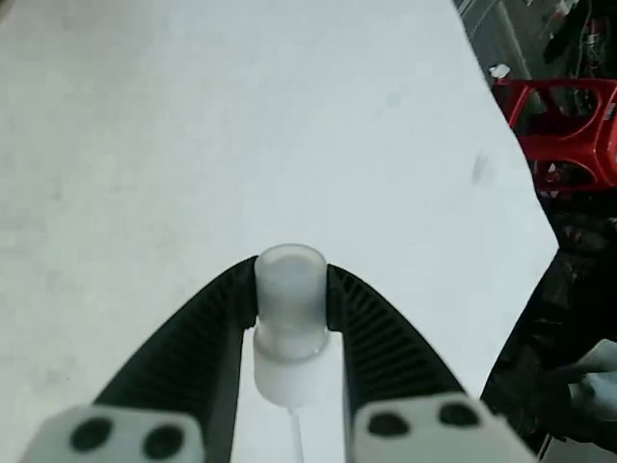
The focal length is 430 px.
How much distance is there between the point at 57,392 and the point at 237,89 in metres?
0.210

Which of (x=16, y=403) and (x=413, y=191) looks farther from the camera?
(x=413, y=191)

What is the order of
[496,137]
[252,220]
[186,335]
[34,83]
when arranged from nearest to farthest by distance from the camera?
[186,335] → [34,83] → [252,220] → [496,137]

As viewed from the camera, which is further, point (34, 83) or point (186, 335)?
point (34, 83)

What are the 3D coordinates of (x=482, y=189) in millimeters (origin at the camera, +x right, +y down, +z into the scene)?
(168, -43, 442)

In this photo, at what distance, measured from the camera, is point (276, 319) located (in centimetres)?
13.2

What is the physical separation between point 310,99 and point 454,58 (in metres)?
0.162

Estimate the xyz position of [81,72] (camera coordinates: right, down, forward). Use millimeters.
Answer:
(-127, -86, 236)

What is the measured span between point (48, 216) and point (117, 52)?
9.8 cm

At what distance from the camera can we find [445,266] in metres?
0.424

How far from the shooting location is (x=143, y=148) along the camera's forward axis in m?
0.258

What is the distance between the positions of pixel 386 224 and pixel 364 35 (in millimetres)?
152

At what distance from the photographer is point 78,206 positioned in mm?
243

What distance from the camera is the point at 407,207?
0.386 m

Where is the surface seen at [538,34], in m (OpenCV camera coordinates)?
(0.885, -0.790, 1.741)

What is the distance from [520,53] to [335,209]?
1.691 m

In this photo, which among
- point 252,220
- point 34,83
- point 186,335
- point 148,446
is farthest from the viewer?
point 252,220

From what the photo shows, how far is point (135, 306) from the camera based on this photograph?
264mm

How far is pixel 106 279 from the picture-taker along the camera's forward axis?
10.02 inches

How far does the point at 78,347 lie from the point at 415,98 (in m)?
0.313

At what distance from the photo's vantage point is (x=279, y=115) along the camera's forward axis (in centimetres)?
30.5

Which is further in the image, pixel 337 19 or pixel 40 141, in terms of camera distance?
pixel 337 19

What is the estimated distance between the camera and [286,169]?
31.3 centimetres
